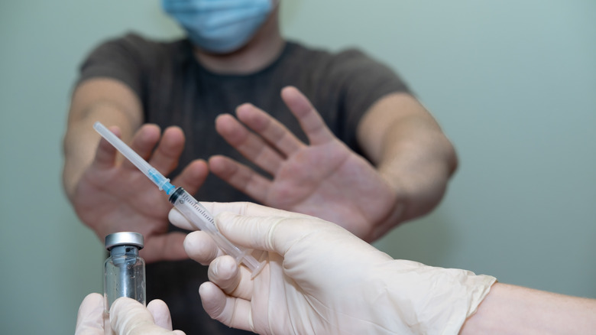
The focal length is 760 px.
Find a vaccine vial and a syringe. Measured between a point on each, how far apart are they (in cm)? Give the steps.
Vaccine vial: pixel (124, 270), depth ~ 38.7 cm
Syringe: pixel (183, 203), depth ~ 41.7 cm
Difference in the image plane ~ 4.2 cm
Depth difference = 41.7 - 38.7 = 3.0 cm
Straight-line distance = sqrt(difference in the image plane**2 + depth difference**2) = sqrt(4.2**2 + 3.0**2) = 5.2 cm
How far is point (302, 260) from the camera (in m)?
0.388
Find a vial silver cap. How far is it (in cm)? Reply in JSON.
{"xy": [124, 239], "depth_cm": 37.7}
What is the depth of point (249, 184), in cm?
55.8
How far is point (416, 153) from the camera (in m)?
0.571
